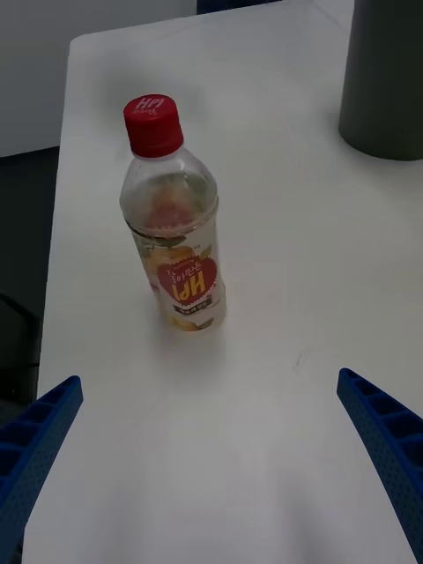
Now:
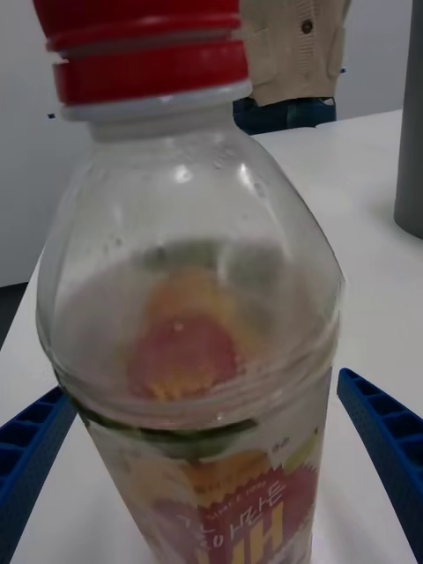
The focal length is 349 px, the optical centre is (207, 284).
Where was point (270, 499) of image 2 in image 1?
[196, 267]
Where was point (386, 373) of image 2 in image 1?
[288, 236]
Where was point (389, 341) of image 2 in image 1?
[296, 218]
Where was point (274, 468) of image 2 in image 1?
[196, 255]
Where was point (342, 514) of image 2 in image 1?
[244, 297]
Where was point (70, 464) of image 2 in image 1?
[112, 278]
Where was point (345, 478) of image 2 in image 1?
[249, 284]
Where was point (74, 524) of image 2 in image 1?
[118, 301]
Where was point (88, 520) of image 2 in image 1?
[125, 299]
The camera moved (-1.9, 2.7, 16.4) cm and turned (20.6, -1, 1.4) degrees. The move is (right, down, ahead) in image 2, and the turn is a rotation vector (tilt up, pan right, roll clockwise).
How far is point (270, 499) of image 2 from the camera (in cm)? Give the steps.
Same point in image 1: (196, 267)
Lens distortion: small
With the camera's turn undone = (196, 267) rotated by (-20.6, 1, -1.4) degrees = (203, 396)
Shift in y = 396 - 499 = -103 px
Pixels from centre = 396 - 284 = 112 px
Depth = (focal length * move down - pixels from centre * move ahead) / shift = (349 * 2.7 - 112 * 16.4) / (-103) = (942.3 - 1836.8) / (-103) = -894.5 / (-103) = 8.7 cm
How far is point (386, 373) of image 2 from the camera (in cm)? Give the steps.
Same point in image 1: (288, 236)
Lens distortion: small
With the camera's turn undone = (288, 236) rotated by (-20.6, 1, -1.4) degrees = (296, 361)
Shift in x = 296 - 386 = -90 px
Pixels from centre = 296 - 207 = 89 px
Depth = (focal length * move right - pixels from centre * move ahead) / shift = (349 * (-1.9) - 89 * 16.4) / (-90) = (-663.1 - 1459.6) / (-90) = -2122.7 / (-90) = 23.6 cm
